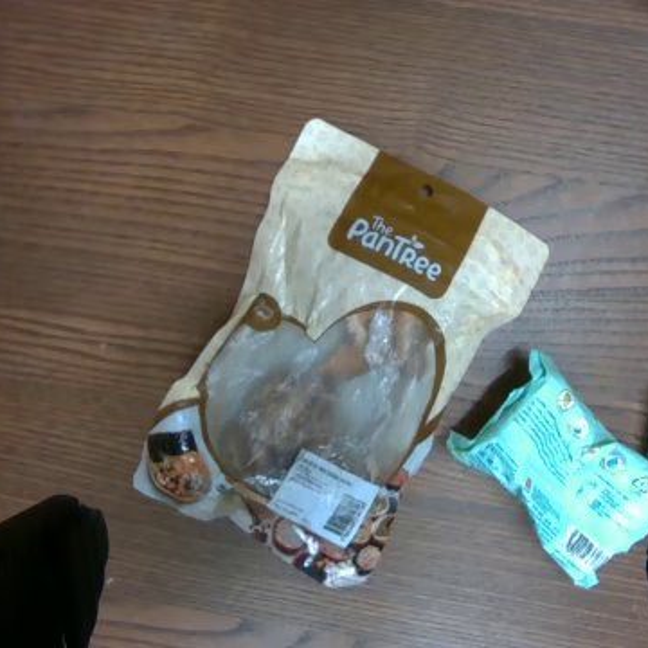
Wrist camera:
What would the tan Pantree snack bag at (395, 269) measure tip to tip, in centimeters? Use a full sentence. Taking its longest dimension, the tan Pantree snack bag at (395, 269) measures about 21.7 centimeters.
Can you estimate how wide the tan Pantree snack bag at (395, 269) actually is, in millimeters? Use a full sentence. The tan Pantree snack bag at (395, 269) has a width of 129 millimeters.
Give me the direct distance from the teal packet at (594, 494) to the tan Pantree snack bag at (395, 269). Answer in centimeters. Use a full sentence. The distance from the teal packet at (594, 494) to the tan Pantree snack bag at (395, 269) is 16.0 centimeters.
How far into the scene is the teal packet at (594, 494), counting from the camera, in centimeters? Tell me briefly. The depth of the teal packet at (594, 494) is 31.0 centimeters.
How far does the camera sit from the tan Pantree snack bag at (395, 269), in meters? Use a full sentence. In this image, the depth of the tan Pantree snack bag at (395, 269) is roughly 0.305 meters.
